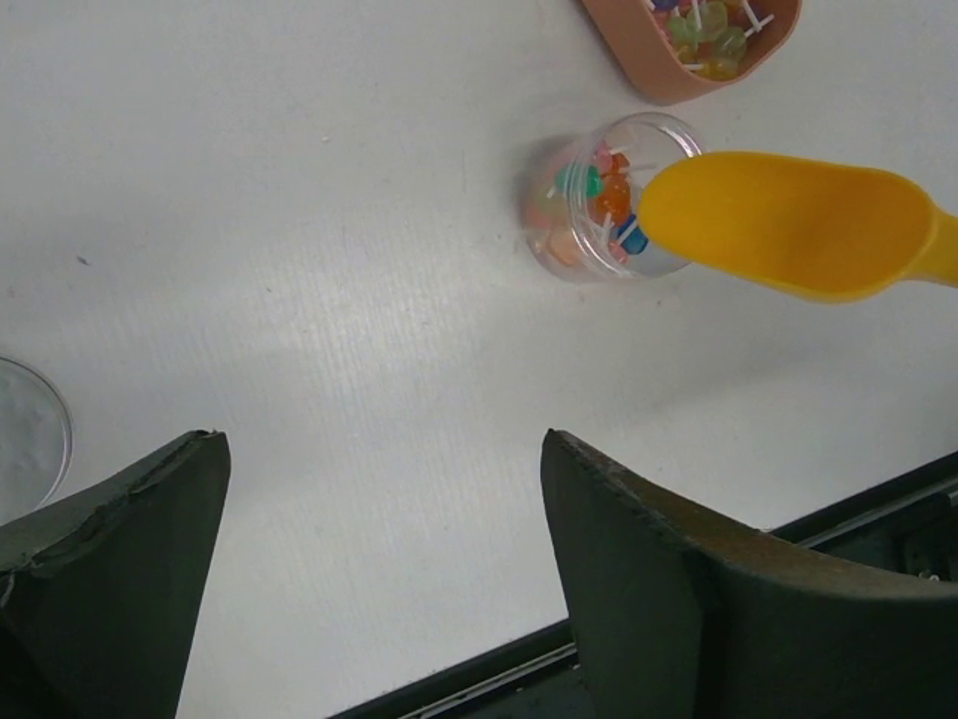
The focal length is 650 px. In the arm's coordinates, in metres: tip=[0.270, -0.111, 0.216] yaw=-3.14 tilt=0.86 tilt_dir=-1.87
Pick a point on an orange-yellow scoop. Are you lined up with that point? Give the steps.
Orange-yellow scoop: at (825, 231)
Going straight down, the gripper lands at: (263, 376)
Error right in the picture ≈ 0.220 m
Error up in the picture ≈ 0.069 m
Picture right, in the arm's axes = (cos(yaw), sin(yaw)) = (cos(-3.14), sin(-3.14)) = (-1.000, -0.002)
Picture up, in the arm's axes = (-sin(yaw), cos(yaw)) = (0.002, -1.000)
Move = error right * picture right + error up * picture up = 0.220 * (-1.000, -0.002) + 0.069 * (0.002, -1.000) = (-0.220, -0.069) m
Target = tip + move = (0.270, -0.111) + (-0.220, -0.069) = (0.050, -0.180) m
Distance to move = sqrt((-0.220)^2 + (-0.069)^2) = 0.231 m
Lined up (within 0.02 m)? 0.231 >= 0.02, so no
